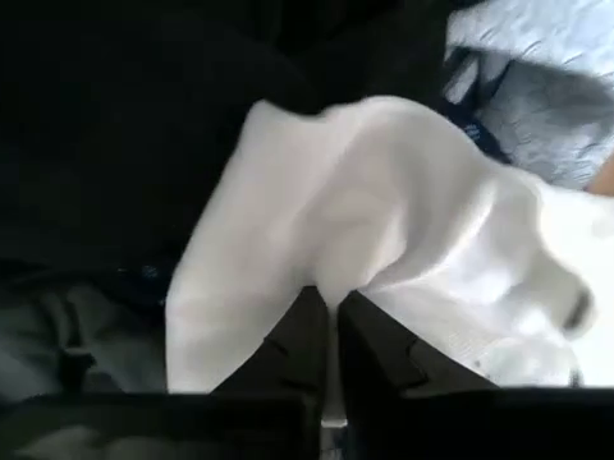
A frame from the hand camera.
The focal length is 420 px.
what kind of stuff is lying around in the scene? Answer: a pile of fabric, mostly dark
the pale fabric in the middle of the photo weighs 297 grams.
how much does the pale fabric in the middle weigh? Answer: it weighs 297 grams.
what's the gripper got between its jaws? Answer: a white cloth
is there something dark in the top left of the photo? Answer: yes, the top left is filled with something very dark.
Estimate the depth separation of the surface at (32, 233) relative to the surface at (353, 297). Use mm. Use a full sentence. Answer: The range offset of the surface at (32, 233) beyond the surface at (353, 297) is 23 mm.
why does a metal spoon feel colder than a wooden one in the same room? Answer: metal conducts heat away from your hand faster than wood does.
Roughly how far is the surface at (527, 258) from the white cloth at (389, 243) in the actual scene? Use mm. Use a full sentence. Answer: Going straight from the surface at (527, 258) to the white cloth at (389, 243) covers 48 mm.
